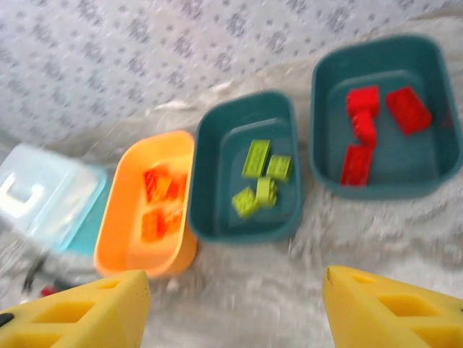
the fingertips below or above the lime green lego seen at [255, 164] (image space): below
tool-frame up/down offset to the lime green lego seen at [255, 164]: 0.110 m down
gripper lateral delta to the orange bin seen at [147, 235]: 0.144 m to the left
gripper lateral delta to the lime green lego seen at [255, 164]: 0.037 m to the right
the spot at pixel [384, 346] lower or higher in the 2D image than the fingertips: lower
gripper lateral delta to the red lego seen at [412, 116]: 0.245 m to the right
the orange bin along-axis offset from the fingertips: 0.317 m
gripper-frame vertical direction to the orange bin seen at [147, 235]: down
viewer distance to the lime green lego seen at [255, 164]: 0.460 m
